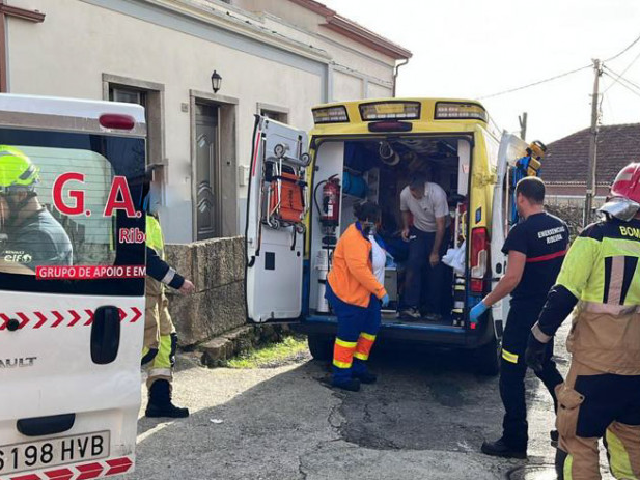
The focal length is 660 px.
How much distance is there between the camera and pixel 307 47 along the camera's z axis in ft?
41.5

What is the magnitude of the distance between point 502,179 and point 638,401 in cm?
283

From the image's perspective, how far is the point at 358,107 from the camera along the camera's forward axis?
6170 millimetres

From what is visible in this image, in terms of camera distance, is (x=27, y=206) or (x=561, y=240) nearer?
(x=27, y=206)

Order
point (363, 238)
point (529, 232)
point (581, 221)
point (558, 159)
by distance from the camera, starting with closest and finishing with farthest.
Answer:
point (529, 232)
point (363, 238)
point (581, 221)
point (558, 159)

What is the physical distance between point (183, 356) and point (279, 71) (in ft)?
22.9

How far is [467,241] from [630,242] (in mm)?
2547

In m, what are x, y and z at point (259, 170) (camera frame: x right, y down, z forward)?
(-0.52, -0.60, 5.76)

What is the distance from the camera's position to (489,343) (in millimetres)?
6308

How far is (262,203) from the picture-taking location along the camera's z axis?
19.1 ft

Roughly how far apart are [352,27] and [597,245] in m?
11.6

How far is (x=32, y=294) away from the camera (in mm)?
2944

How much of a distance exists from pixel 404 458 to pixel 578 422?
1374 mm

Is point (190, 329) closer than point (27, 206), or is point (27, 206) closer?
point (27, 206)

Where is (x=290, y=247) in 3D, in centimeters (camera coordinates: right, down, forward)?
(-27, 7, 627)

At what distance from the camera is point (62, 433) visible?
10.0ft

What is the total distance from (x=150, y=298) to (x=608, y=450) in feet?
10.1

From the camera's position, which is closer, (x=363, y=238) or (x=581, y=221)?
(x=363, y=238)

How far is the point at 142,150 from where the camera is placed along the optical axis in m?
3.18

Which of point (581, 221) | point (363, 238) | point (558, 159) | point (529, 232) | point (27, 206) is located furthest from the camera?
point (558, 159)

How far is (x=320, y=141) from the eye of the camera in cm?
636

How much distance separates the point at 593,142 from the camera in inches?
977

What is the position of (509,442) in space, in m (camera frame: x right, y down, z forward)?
(1.26, 1.35, 4.37)
